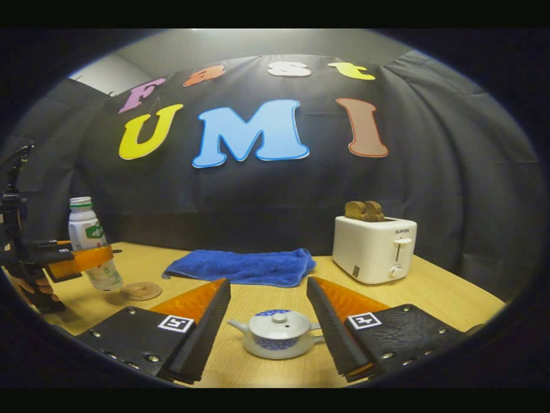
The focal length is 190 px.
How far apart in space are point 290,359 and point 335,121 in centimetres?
63.8

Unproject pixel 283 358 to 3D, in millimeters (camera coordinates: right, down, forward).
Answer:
(16, 171, 136)

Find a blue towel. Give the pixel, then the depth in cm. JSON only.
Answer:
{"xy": [242, 266], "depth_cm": 39.0}

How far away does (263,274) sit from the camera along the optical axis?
377 millimetres

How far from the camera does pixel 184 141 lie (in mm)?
588

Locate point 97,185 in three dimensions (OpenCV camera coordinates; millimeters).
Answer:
(-768, -140, 574)

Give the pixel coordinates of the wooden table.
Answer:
(442, 291)

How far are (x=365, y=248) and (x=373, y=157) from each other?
34.6 centimetres

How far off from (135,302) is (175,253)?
359 millimetres

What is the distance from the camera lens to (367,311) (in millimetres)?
84

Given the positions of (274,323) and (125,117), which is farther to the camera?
(125,117)

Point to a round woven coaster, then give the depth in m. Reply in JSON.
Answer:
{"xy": [140, 290], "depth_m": 0.268}

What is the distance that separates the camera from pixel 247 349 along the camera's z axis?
0.483 ft

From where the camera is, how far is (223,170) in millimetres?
567

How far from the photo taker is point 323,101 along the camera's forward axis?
21.09 inches

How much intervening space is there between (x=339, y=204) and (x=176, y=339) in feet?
1.77

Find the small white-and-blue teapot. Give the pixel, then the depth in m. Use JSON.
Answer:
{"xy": [277, 335], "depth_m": 0.135}

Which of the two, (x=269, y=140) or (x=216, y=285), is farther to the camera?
(x=269, y=140)

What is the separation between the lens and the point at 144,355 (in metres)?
0.04

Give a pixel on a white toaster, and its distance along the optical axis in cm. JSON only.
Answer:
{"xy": [374, 248], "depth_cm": 30.7}

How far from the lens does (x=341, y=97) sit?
1.740 ft

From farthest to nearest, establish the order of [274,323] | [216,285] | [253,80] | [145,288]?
[253,80] → [145,288] → [274,323] → [216,285]
